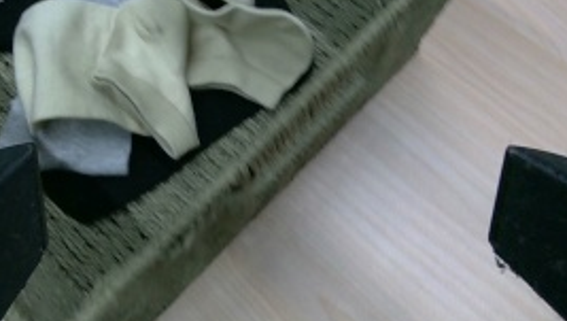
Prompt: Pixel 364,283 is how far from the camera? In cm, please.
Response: 26.1

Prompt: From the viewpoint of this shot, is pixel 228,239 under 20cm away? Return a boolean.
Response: False

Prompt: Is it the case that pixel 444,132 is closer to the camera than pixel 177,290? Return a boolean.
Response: False

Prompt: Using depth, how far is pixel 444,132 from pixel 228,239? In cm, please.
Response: 14.8

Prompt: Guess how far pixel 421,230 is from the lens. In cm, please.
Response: 27.3

